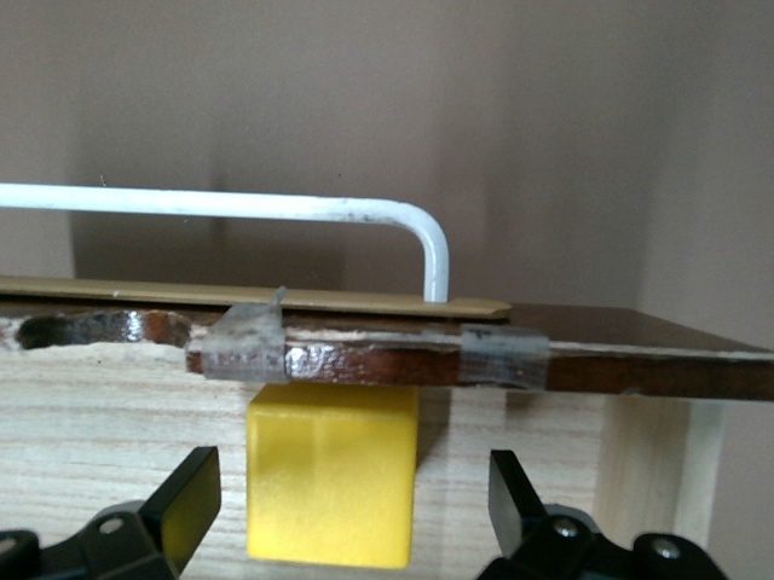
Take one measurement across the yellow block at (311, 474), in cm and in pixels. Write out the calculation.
Real size ≈ 5.0 cm
Edges: (246, 472), (415, 478)
Size in pixels = √((415 − 246)² + (478 − 472)²) = 169 px
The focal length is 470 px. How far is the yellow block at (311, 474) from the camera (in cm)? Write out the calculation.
Depth = focal length × real size / size in pixels = 470 × 5.0 / 169 = 13.9 cm
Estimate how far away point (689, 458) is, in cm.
13.1
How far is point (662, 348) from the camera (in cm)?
11.1
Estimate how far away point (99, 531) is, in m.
0.10
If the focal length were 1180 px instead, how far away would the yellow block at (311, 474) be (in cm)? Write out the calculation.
Depth = focal length × real size / size in pixels = 1180 × 5.0 / 169 = 34.9 cm
